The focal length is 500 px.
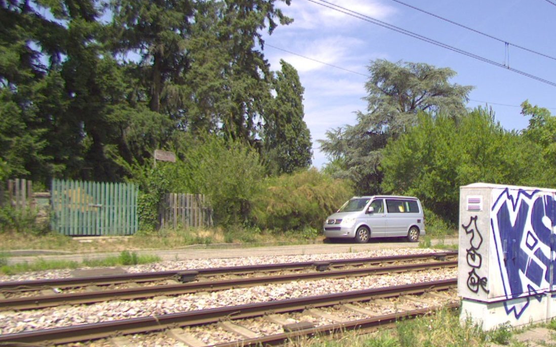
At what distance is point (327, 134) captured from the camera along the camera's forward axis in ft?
171

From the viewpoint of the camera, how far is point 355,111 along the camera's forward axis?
157ft

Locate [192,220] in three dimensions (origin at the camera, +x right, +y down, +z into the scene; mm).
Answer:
(-3244, 1776, 20087)

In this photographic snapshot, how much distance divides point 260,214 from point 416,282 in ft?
39.9

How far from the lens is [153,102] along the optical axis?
1293 inches

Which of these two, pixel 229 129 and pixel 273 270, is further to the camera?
pixel 229 129

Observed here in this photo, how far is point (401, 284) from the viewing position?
8249mm

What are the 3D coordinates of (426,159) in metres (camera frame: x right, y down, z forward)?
(8.11, -0.79, 26.83)

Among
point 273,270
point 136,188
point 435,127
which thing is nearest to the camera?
point 273,270

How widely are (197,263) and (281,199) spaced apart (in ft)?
30.7

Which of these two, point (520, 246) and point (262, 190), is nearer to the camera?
point (520, 246)

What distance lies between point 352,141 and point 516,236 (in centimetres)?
4544

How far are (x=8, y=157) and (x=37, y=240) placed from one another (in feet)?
15.1

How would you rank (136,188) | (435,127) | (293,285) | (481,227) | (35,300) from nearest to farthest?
(481,227)
(35,300)
(293,285)
(136,188)
(435,127)

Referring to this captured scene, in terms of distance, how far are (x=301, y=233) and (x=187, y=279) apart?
1124 cm

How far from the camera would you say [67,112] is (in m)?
23.6

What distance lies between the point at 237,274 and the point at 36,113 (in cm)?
1520

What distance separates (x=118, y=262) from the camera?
10.7 m

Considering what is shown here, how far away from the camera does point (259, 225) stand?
20429 millimetres

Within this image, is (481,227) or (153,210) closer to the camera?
(481,227)

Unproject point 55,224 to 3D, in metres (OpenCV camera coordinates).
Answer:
(-7.20, 1.65, 17.72)

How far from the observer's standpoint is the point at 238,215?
19.8m

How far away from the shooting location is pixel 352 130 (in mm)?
49134
